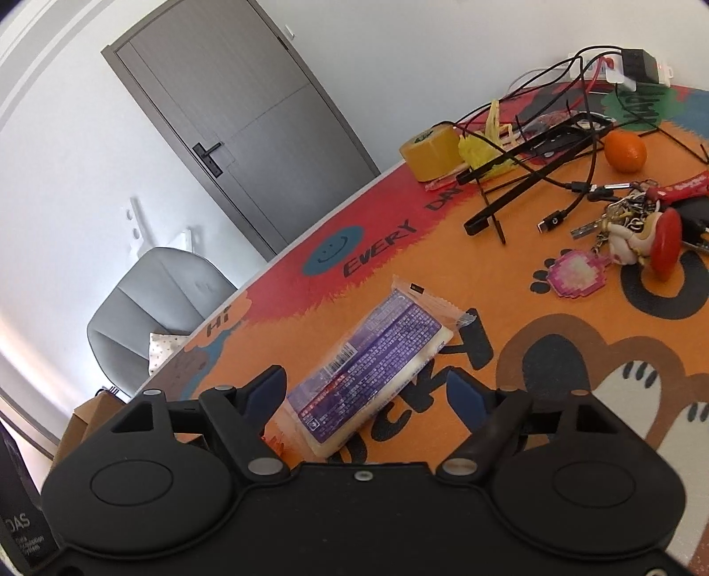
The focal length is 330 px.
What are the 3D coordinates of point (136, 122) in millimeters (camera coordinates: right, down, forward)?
(-1279, -953, 1347)

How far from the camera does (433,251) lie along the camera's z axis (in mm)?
299

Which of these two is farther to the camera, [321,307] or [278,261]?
[278,261]

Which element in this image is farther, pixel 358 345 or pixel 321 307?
pixel 321 307

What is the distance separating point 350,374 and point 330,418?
0.099 ft

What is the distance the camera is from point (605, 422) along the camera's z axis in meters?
0.066

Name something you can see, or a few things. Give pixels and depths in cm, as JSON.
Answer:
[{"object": "purple-and-white snack packet", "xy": [372, 363], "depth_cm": 19.7}, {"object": "orange fruit", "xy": [625, 151], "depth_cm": 19.7}, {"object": "grey chair", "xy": [155, 310], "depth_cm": 86.2}, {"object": "stand", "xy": [532, 177], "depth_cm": 27.0}]

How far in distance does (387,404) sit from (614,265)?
0.178 m

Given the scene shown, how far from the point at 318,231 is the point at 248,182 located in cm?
146.9

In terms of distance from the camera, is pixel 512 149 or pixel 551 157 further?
pixel 512 149

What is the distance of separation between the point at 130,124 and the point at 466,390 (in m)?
2.073

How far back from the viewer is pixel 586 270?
182 millimetres

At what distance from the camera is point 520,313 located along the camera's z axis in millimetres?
196

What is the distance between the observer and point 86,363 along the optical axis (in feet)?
5.602

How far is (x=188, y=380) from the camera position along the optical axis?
405 mm

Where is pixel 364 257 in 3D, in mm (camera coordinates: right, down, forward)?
(1, -38, 363)

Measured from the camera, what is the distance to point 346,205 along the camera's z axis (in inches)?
20.61

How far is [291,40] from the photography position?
1.417 metres
